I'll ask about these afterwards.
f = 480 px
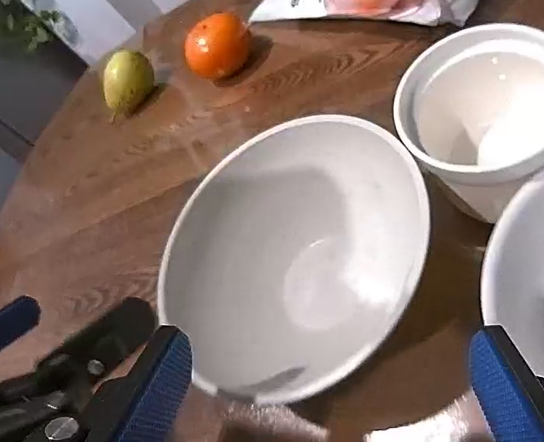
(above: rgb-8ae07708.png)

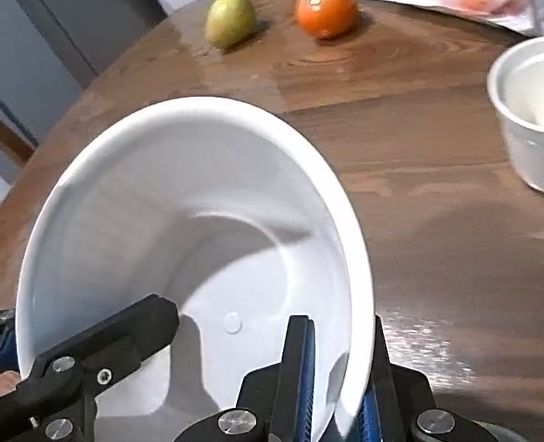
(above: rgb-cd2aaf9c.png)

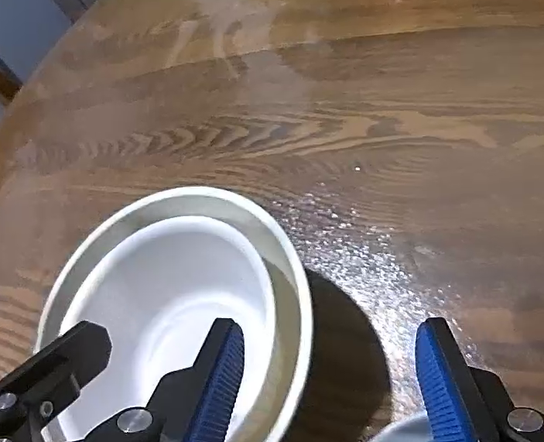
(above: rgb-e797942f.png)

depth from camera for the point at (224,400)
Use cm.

10cm

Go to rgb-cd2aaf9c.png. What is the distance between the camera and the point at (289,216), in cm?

15cm

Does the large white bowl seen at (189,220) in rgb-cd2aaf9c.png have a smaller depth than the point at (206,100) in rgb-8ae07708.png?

Yes

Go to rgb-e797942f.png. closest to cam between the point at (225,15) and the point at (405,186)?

The point at (405,186)

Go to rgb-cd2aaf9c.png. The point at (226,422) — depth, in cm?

8cm

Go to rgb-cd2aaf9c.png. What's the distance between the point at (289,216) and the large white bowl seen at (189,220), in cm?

4cm

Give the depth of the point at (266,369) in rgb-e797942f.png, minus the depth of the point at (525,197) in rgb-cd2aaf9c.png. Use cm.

-10cm

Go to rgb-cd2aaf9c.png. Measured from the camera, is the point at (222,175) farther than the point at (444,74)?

No

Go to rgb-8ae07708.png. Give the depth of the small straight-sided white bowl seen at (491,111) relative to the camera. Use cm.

21cm

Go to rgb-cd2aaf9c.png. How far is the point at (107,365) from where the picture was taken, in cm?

13cm

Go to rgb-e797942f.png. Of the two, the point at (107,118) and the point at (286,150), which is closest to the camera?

The point at (286,150)

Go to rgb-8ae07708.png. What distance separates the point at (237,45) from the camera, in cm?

39cm

